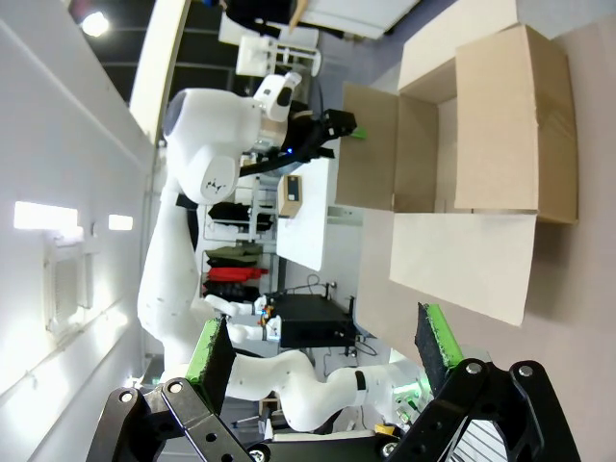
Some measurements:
Report the point-to-point distance between pixel <63, 368> and pixel <64, 421>. I need it in m.
0.43 metres.
How far back from the lens is pixel <479, 96>? I need it in m.
0.40 metres.
Tell which is farther away: pixel <503, 132> or pixel <45, 437>.
Pixel <45, 437>.
Camera-to-pixel <64, 421> range? I need it in m.
2.01 metres.
What is the distance between the camera and pixel <63, 368>? I need it in m.
2.14 metres.
